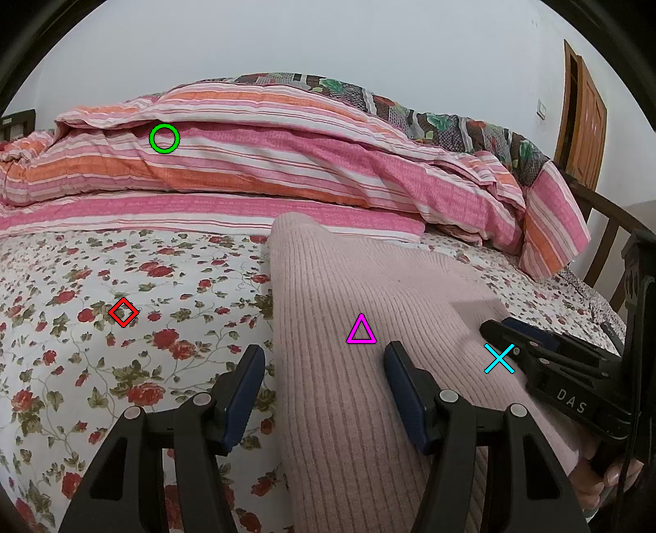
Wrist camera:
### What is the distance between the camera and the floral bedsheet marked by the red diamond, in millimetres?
~145 mm

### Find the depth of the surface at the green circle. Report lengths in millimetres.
~283 mm

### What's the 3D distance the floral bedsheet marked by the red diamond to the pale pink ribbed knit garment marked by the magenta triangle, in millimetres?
~171 mm

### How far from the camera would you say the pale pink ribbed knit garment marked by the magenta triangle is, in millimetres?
~130 mm

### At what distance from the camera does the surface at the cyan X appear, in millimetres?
~128 mm

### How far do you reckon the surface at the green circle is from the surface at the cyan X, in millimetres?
~478 mm

